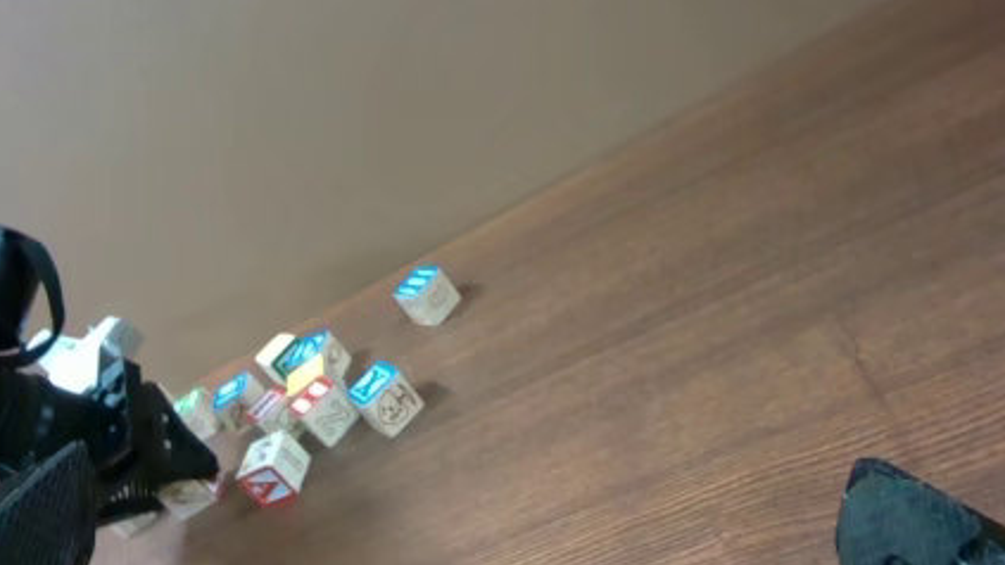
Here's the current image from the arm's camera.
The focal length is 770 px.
Scanning this image right to left, as in Arabic, would you reach the cream cube seen at (272,473) before or after the centre? after
In a right-to-left scan of the image, is the cream cube seen at (272,473) met after or before the midpoint? after
